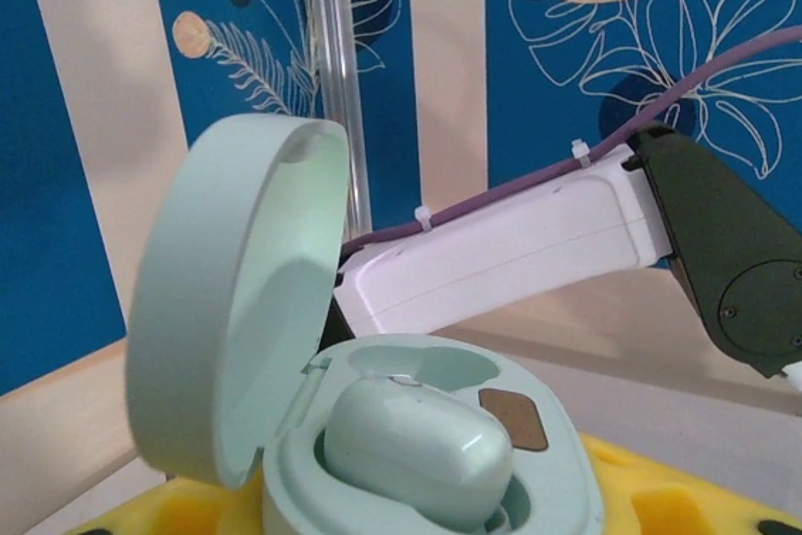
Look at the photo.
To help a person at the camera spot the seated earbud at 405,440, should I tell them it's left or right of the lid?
right
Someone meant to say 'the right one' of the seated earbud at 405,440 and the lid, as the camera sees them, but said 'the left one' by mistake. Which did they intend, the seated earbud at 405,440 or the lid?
the seated earbud
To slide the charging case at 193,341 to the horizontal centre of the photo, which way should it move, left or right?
right
